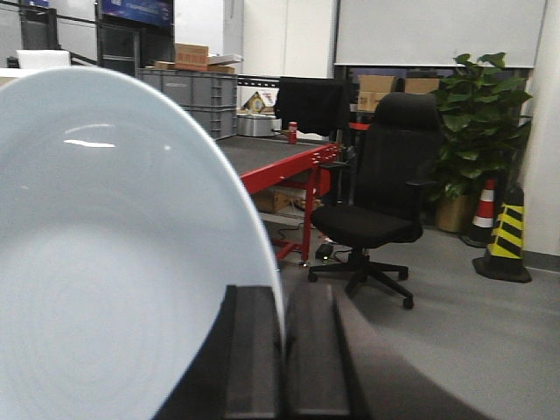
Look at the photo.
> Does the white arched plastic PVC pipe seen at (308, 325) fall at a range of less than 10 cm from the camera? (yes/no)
I don't see any white arched plastic PVC pipe in this image.
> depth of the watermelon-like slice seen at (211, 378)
I can't find the watermelon-like slice in this picture.
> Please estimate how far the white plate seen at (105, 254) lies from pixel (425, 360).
Straight line: 199.2 cm.
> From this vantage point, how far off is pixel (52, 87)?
I'd say 15.7 cm.
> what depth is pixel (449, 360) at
190.4 cm, roughly.
